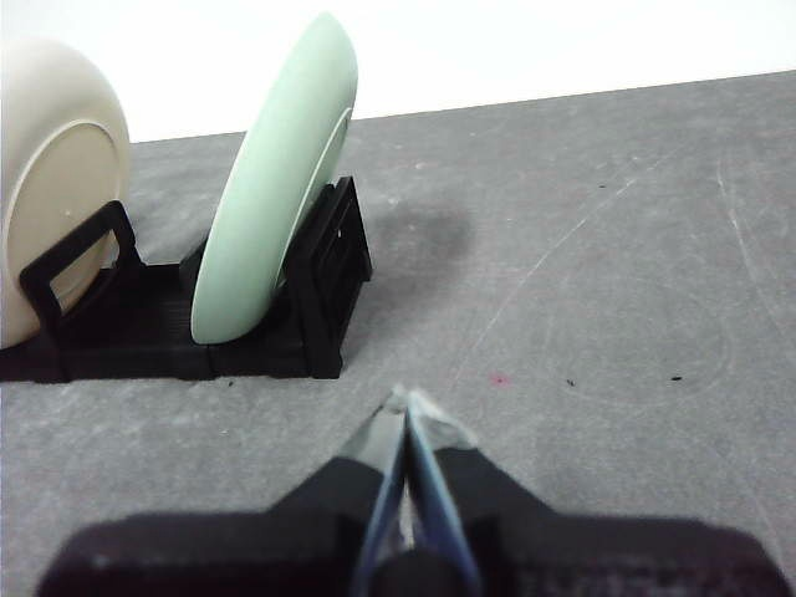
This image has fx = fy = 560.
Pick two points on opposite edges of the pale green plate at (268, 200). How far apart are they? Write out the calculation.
Physical size ~ 17.8 cm
Edges: (197, 342), (348, 35)
Size in pixels = sqrt((348 - 197)**2 + (342 - 35)**2) = 342 px
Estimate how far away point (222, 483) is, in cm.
27.5
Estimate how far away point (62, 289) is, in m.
0.366
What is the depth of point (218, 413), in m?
0.317
